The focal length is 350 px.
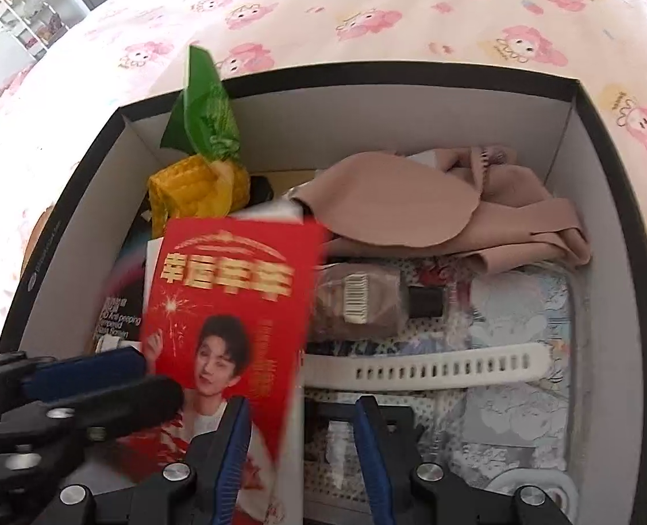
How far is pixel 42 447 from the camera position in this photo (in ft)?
0.214

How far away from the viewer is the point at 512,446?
0.120 metres

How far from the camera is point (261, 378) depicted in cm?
12.8

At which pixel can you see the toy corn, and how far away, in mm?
(196,188), 177 mm

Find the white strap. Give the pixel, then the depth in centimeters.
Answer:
[426, 369], 14.5 centimeters

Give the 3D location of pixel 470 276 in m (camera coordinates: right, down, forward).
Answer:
(0.071, 0.005, 0.161)

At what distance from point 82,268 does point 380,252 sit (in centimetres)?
19.0

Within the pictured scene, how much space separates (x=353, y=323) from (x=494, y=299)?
0.225 ft

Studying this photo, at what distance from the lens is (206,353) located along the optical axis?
0.138 meters

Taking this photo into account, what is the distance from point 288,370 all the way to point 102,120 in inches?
17.03

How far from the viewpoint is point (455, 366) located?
0.455 feet

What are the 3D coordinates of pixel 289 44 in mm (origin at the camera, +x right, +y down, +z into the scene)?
(-35, -260, 360)

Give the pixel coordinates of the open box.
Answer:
(609, 162)

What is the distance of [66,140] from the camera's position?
1.286ft

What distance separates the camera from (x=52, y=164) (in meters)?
0.385

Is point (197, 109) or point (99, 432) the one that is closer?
point (99, 432)

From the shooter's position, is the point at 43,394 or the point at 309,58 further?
the point at 309,58

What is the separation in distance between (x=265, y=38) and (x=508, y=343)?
0.427 m

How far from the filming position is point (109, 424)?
0.091 m

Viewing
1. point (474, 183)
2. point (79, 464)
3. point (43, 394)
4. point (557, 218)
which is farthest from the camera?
point (474, 183)
